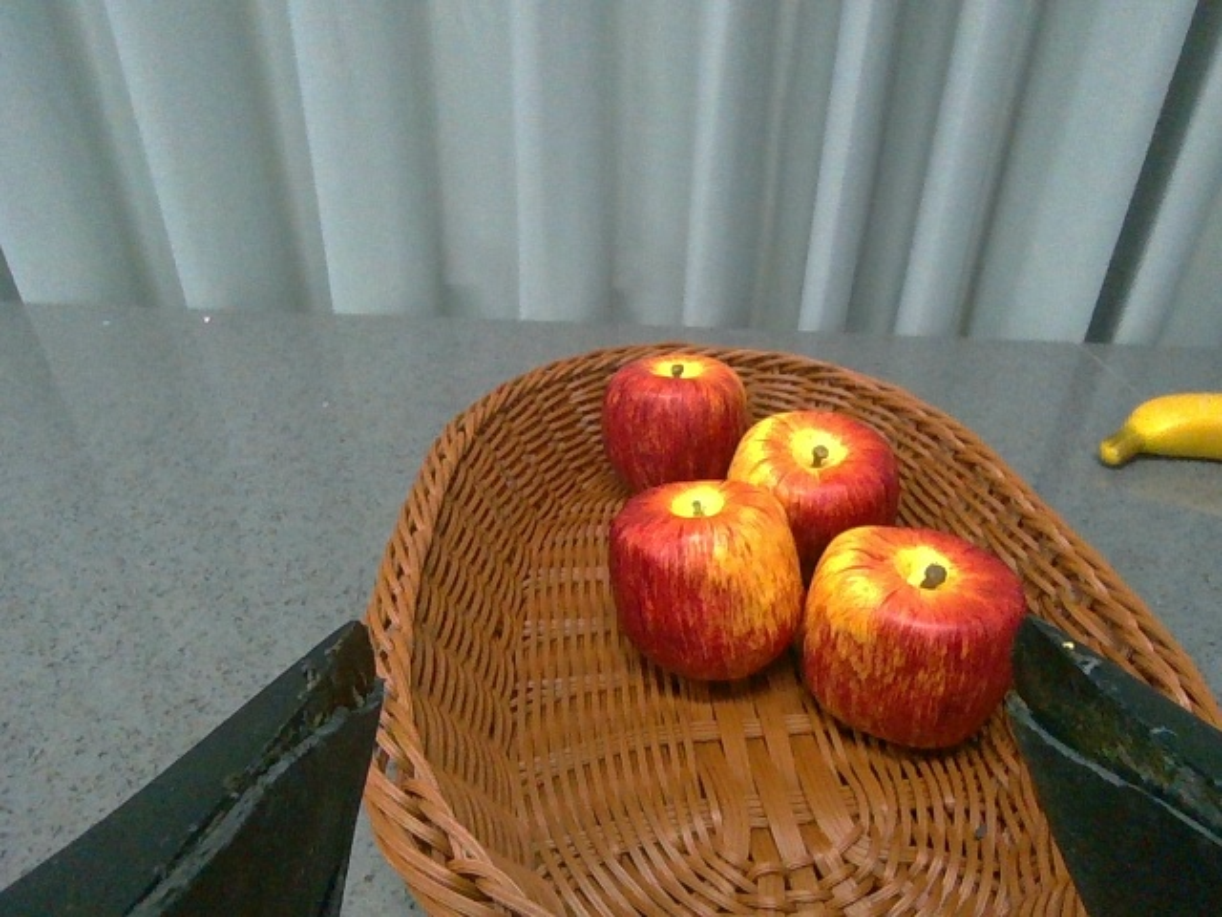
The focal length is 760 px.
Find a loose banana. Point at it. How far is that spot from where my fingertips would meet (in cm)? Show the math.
Where the fingertips would meet: at (677, 630), depth: about 10.2 cm
Loose banana: at (1169, 426), depth: about 44.7 cm
Ahead = object depth - fingertip depth = 44.7 - 10.2 = 34.5 cm
Right of the fingertips: about 32.2 cm
Down from the fingertips: about -4.7 cm
Straight-line distance = sqrt(ahead^2 + right^2 + down^2) = sqrt(34.5^2 + 32.2^2 + (-4.7)^2) = 47.4 cm
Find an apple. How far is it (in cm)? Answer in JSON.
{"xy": [911, 633], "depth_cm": 22.5}
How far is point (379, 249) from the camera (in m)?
0.636
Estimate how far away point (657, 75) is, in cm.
58.5
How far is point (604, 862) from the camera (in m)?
0.216
